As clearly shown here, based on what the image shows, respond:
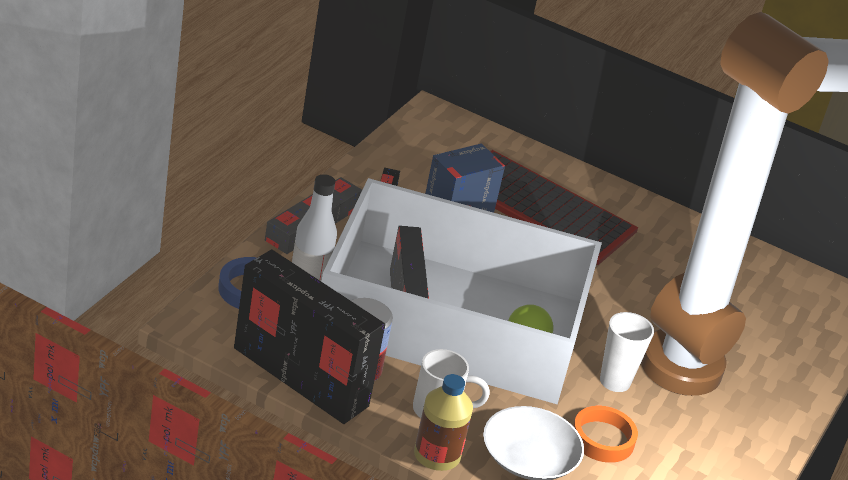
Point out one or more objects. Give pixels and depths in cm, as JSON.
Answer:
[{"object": "cup", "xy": [624, 350], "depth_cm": 265.0}, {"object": "box", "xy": [308, 335], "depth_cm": 252.3}]

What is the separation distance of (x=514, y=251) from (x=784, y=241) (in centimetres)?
52.4

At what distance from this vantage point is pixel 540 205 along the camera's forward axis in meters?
3.032

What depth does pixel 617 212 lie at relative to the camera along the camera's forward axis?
3.083 m

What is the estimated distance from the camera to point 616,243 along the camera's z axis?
2.986 meters

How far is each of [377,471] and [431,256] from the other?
2.849ft

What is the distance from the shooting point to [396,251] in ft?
9.152

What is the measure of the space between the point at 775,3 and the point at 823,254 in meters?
1.118

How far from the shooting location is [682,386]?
2714 mm

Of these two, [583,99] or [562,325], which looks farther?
[583,99]

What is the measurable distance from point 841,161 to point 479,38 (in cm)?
66.9

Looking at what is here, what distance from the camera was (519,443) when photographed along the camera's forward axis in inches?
101.48

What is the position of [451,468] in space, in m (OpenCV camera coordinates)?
(0.038, 0.320, 2.519)

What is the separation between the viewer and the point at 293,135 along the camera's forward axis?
4515 millimetres

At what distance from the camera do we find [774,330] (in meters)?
2.893

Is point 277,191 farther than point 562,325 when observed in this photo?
Yes

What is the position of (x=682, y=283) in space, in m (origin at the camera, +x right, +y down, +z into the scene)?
(0.385, 0.065, 2.678)

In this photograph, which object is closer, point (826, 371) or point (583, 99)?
point (826, 371)
